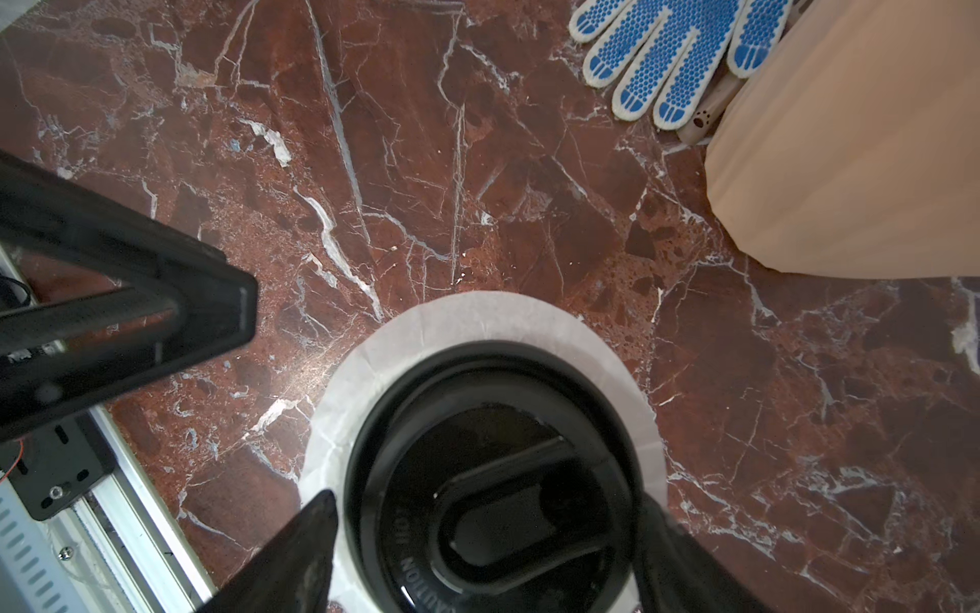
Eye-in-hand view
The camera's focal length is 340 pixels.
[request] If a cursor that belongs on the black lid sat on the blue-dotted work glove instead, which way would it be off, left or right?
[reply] right
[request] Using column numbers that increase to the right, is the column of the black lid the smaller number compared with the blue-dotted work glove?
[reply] yes
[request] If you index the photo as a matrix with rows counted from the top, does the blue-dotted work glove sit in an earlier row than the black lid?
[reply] yes
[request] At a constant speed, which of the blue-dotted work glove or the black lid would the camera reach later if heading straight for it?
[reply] the blue-dotted work glove
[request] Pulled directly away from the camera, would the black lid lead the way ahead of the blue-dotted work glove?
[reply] no
